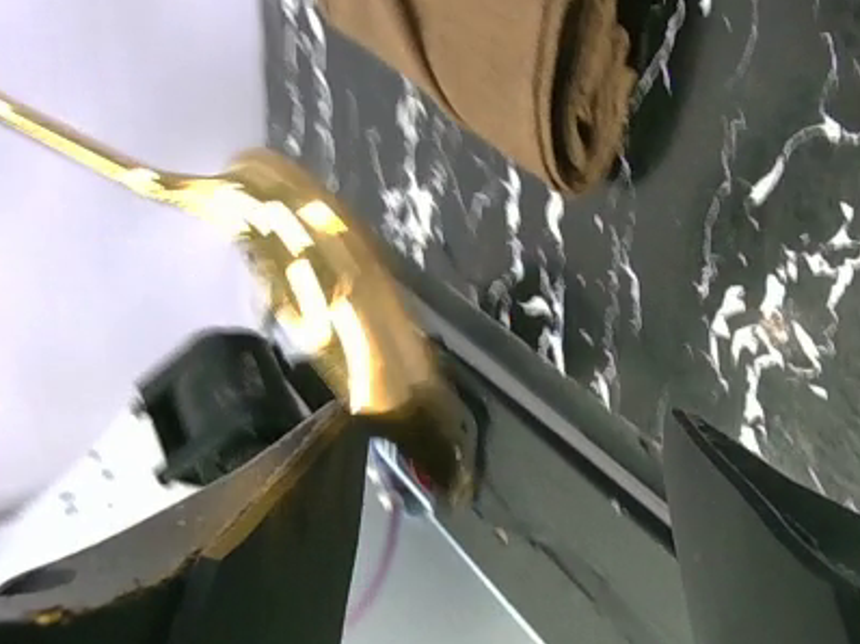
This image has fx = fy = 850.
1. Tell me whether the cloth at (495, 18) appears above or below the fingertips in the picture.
Above
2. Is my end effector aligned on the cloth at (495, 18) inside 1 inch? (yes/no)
No
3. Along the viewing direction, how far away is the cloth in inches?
13.4 inches
